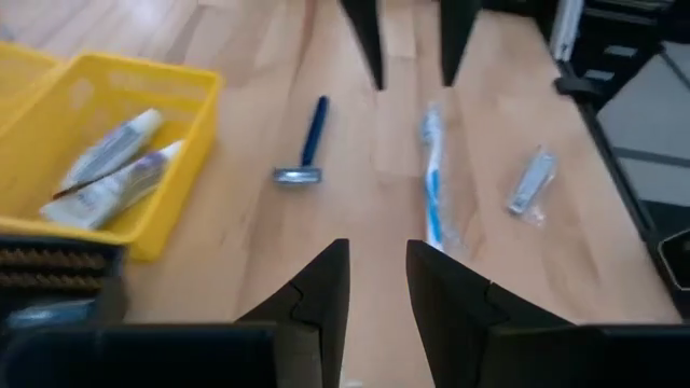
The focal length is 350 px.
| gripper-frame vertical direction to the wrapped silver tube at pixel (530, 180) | down |
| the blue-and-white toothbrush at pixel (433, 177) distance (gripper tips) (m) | 0.207 |
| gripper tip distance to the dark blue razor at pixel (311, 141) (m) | 0.218 |
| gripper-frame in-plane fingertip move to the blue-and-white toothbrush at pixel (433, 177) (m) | 0.064 to the right, then 0.032 down |
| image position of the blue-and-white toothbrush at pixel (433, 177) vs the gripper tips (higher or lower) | higher |
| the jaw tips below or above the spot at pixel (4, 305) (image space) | above |
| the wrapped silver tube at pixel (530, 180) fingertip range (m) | 0.263 |
